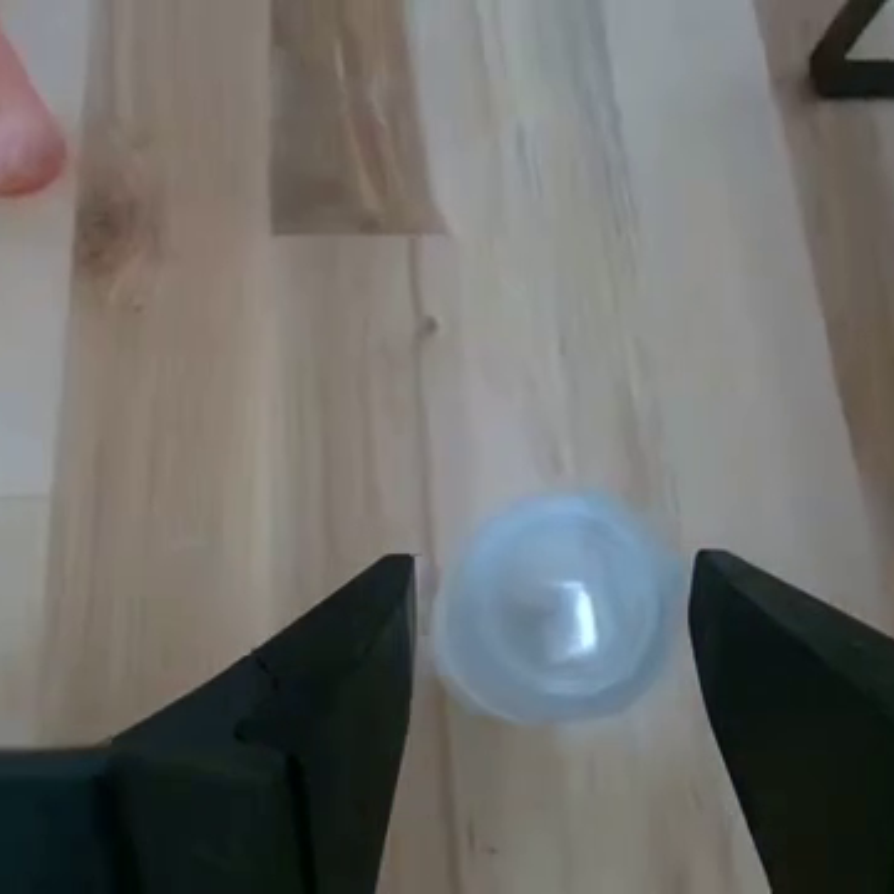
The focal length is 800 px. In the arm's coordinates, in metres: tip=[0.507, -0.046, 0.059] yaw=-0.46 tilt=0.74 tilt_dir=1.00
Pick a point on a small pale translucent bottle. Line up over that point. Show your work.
Small pale translucent bottle: pixel (559, 607)
Where the gripper would land: (557, 589)
Error right in the picture ≈ 0.000 m
Error up in the picture ≈ -0.004 m
Picture right, in the arm's axes = (cos(yaw), sin(yaw)) = (cos(-0.46), sin(-0.46)) = (0.896, -0.444)
Picture up, in the arm's axes = (-sin(yaw), cos(yaw)) = (0.444, 0.896)
Move = error right · picture right + error up · picture up = 0.000 · (0.896, -0.444) + (-0.004) · (0.444, 0.896) = (-0.002, -0.004) m
Target = tip + move = (0.507, -0.046) + (-0.002, -0.004) = (0.505, -0.050) m
Length of the move = √((-0.002)² + (-0.004)²) = 0.004 m
Already lined up (within 0.02 m)? 0.004 < 0.02, so yes
